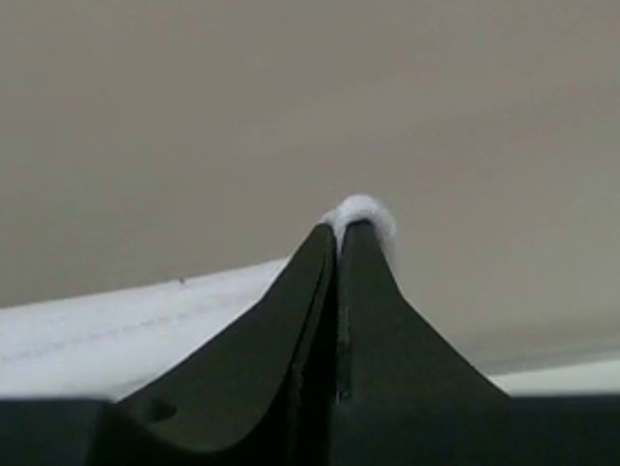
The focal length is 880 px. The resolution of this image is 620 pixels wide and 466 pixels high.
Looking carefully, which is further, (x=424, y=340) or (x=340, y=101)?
(x=340, y=101)

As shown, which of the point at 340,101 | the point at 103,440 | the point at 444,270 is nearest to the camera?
the point at 103,440

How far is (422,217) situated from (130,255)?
1.034ft

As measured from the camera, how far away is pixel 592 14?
0.658 meters

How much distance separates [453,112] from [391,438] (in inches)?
28.64

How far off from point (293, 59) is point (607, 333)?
0.422 m

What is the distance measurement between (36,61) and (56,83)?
1.04 inches

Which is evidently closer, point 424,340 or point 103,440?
point 103,440

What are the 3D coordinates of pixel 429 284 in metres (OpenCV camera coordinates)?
(0.120, 0.050, 0.882)

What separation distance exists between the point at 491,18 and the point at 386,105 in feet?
0.405

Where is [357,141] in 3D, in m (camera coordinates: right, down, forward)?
(0.044, -0.083, 0.784)

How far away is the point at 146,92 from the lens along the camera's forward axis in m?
0.795

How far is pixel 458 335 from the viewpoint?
918mm

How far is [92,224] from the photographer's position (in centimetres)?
92.0

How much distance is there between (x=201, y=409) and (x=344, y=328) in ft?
0.084

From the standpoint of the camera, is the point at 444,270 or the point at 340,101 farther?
the point at 444,270

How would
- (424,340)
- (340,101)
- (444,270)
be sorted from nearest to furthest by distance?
(424,340) < (340,101) < (444,270)

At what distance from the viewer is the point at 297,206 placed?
2.783 feet

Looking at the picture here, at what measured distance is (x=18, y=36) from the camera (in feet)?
2.568

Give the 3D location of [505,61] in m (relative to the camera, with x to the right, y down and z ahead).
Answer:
(0.160, -0.141, 0.701)

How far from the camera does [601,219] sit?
31.10 inches

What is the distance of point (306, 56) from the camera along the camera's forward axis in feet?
2.413

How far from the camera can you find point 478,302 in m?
0.885
